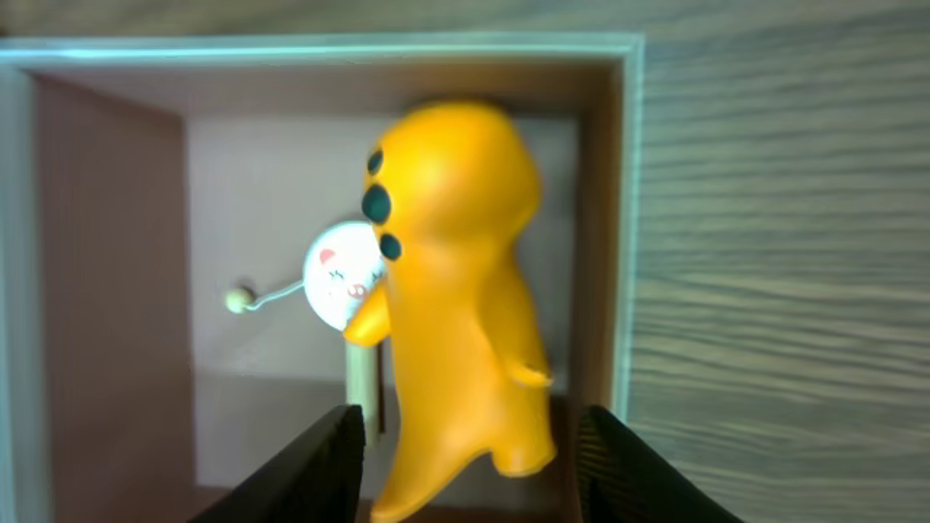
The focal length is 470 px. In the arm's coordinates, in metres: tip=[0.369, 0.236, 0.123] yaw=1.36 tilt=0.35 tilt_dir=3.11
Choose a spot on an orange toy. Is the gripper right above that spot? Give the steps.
Orange toy: at (454, 188)
Going straight down, the gripper lands at: (473, 346)
Error right in the image ≈ -0.006 m
Error up in the image ≈ 0.054 m
Image right, in the arm's axes = (cos(yaw), sin(yaw)) = (cos(1.36), sin(1.36)) = (0.209, 0.978)
Image up, in the arm's axes = (-sin(yaw), cos(yaw)) = (-0.978, 0.209)
Move = error right × image right + error up × image up = -0.006 × (0.209, 0.978) + 0.054 × (-0.978, 0.209) = (-0.054, 0.005) m
Target = tip + move = (0.369, 0.236) + (-0.054, 0.005) = (0.315, 0.241) m
Length of the move = √((-0.054)² + 0.005²) = 0.054 m
Lined up (within 0.02 m)? 0.054 ≥ 0.02, so no
